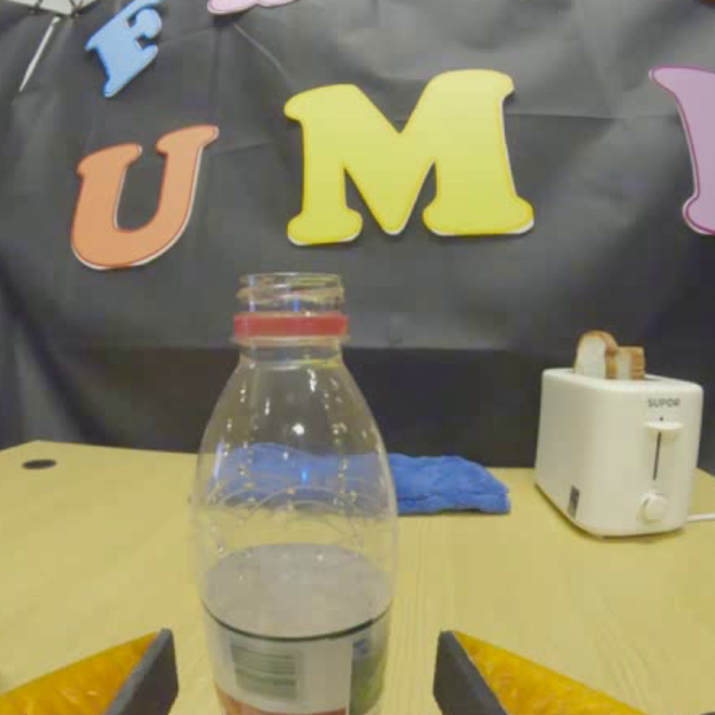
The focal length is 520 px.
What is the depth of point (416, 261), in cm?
69.7
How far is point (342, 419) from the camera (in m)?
0.141
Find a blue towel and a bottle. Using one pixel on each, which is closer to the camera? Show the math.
Blue towel: at (445, 486), depth ≈ 58.9 cm
Bottle: at (293, 502), depth ≈ 13.1 cm
Depths: 13.1 < 58.9
Closer to the camera: bottle
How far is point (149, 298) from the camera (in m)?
0.899
